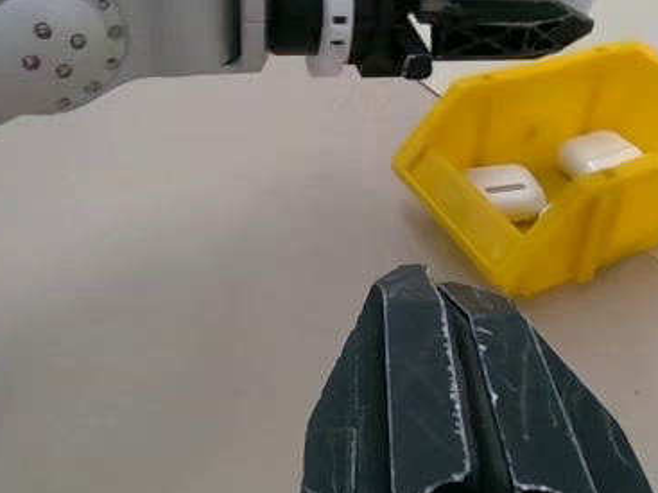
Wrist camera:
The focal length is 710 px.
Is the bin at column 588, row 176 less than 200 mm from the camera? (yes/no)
no
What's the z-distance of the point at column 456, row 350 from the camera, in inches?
approximately 2.8 in
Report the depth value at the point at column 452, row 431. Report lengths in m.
approximately 0.061 m
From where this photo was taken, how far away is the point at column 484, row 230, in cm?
approximately 34.6 cm
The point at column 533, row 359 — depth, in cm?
approximately 7.0 cm
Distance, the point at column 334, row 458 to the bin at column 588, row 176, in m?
approximately 0.291 m
